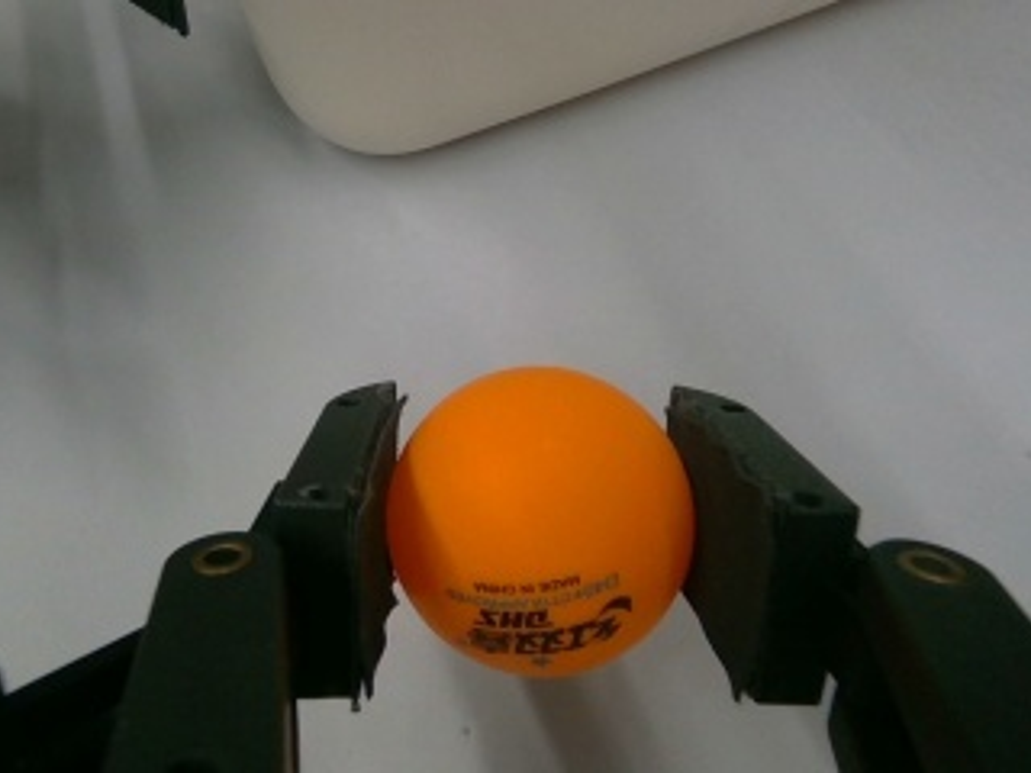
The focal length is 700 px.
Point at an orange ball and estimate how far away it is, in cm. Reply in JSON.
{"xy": [542, 520], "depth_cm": 7.4}
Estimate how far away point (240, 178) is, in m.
0.200
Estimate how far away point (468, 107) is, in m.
0.179
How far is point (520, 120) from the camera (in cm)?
20.0
